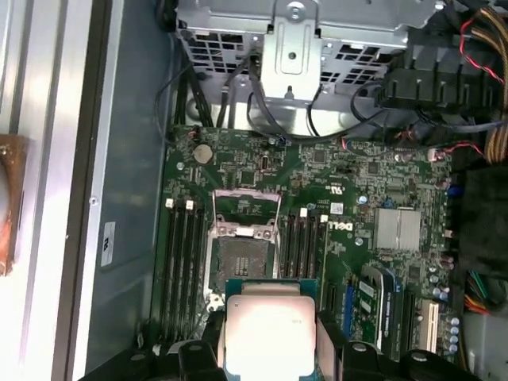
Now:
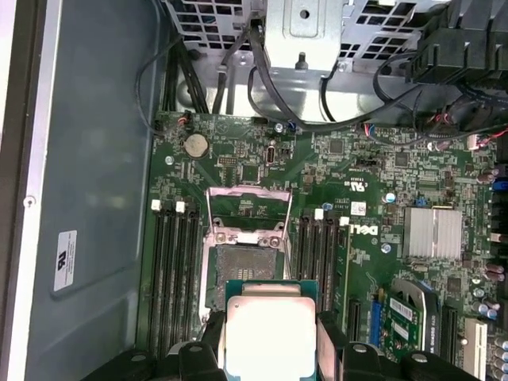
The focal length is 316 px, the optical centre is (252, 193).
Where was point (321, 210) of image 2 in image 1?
[306, 209]
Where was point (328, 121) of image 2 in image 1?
[313, 135]
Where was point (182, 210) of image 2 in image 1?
[191, 208]
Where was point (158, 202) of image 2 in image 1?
[171, 200]
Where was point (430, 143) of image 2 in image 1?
[397, 155]
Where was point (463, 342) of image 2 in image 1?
[419, 318]
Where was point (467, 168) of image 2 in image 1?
[427, 176]
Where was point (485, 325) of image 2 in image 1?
[437, 305]
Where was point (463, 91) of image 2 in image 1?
[419, 115]
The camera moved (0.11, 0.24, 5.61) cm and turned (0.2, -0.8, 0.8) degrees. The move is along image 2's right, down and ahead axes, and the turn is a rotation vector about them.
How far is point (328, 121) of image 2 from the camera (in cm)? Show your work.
Same point in image 1: (313, 135)
Lens distortion: small
With the camera's turn undone = (313, 135) rotated by (-0.2, 0.8, -0.8) degrees = (317, 135)
Parallax in y = 135 − 121 = 14 px
Pixels from centre = 135 − 193 = -58 px
Depth = (focal length × move down − pixels from centre × move ahead) ÷ parallax = (316 × 0.24 − (-58) × 5.61) ÷ 14 = (75.84 − (-325.38)) ÷ 14 = 401.22 ÷ 14 = 28.7 cm
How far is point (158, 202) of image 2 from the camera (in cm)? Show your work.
Same point in image 1: (171, 200)
Lens distortion: small
With the camera's turn undone = (171, 200) rotated by (-0.2, 0.8, -0.8) degrees = (176, 202)
Parallax in x = 176 − 158 = 18 px
Pixels from centre = 176 − 252 = -76 px
Depth = (focal length × move right − pixels from centre × move ahead) ÷ parallax = (316 × 0.11 − (-76) × 5.61) ÷ 18 = (34.76 − (-426.36)) ÷ 18 = 461.12 ÷ 18 = 25.6 cm
